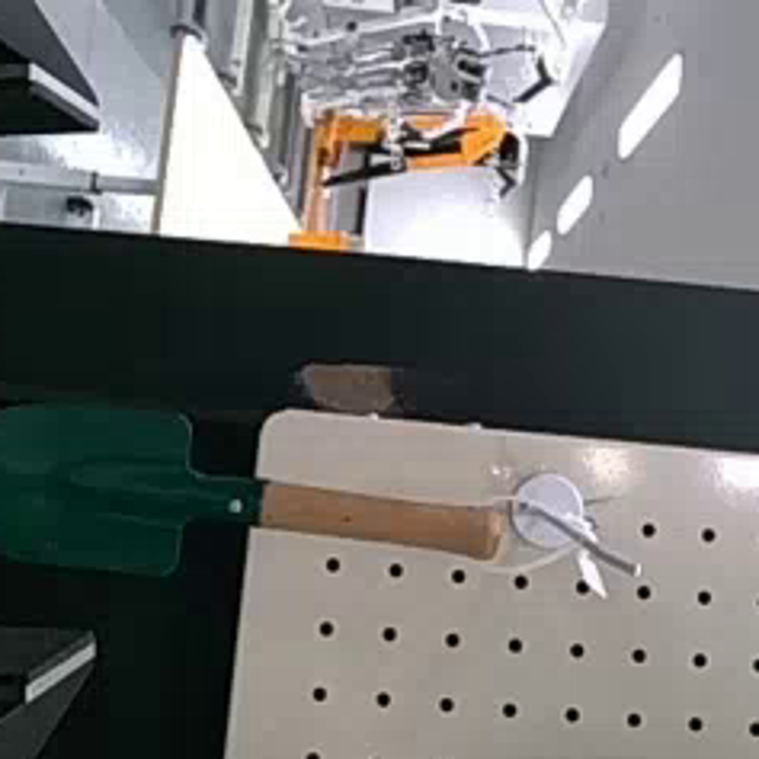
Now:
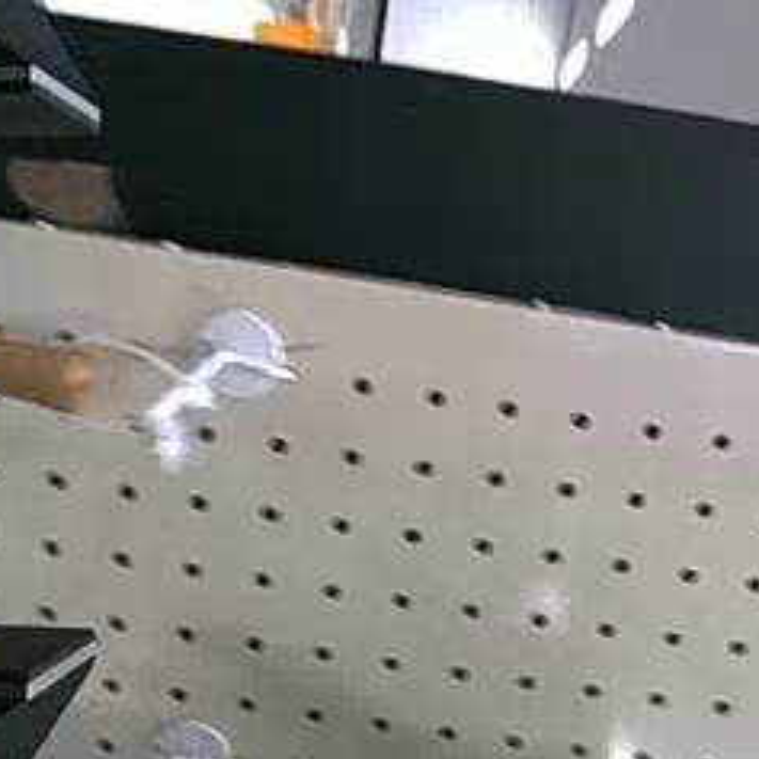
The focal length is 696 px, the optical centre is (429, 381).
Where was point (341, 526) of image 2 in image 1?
[638, 657]
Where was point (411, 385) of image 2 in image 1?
[687, 526]
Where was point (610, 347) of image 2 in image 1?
out of view
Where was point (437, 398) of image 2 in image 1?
[709, 535]
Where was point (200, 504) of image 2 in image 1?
[516, 646]
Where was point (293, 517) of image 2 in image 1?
[596, 651]
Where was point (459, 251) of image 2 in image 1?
[678, 416]
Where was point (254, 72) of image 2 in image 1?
[503, 288]
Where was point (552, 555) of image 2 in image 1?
out of view
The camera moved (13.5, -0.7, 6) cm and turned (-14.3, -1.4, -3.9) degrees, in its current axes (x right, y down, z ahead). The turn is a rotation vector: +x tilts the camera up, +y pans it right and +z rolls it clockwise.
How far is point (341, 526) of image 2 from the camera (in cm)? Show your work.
In image 1: (638, 657)
Lens distortion: small
With the camera's turn undone = (638, 657) rotated by (14.3, 1.4, 3.9) degrees = (630, 485)
Disparity in x = 630 - 341 = 289 px
Pixels from centre = 630 - 429 = 201 px
Depth = (focal length * move right - pixels from centre * move ahead) / disparity = (696 * 13.5 - 201 * 6) / 289 = (9396 - 1206) / 289 = 8190 / 289 = 28.3 cm
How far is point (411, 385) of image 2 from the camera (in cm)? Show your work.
In image 1: (687, 526)
Lens distortion: small
With the camera's turn undone = (687, 526) rotated by (14.3, 1.4, 3.9) degrees = (696, 368)
Disparity in x = 696 - 411 = 285 px
Pixels from centre = 696 - 429 = 267 px
Depth = (focal length * move right - pixels from centre * move ahead) / disparity = (696 * 13.5 - 267 * 6) / 285 = (9396 - 1602) / 285 = 7794 / 285 = 27.3 cm
